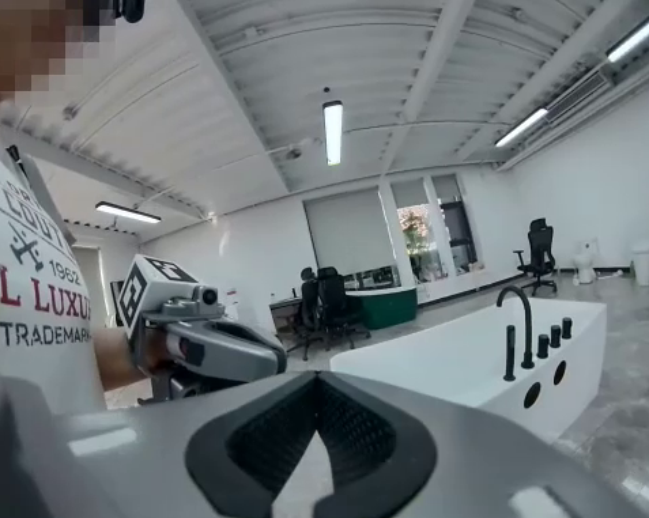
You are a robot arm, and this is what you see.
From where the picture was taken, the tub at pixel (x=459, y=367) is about 1.1m away.
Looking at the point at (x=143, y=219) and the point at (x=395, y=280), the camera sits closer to the point at (x=143, y=219).
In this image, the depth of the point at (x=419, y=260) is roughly 4.0m.
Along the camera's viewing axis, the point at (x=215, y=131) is 2.0m out.
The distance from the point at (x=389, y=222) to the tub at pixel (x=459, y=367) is 3.3m.
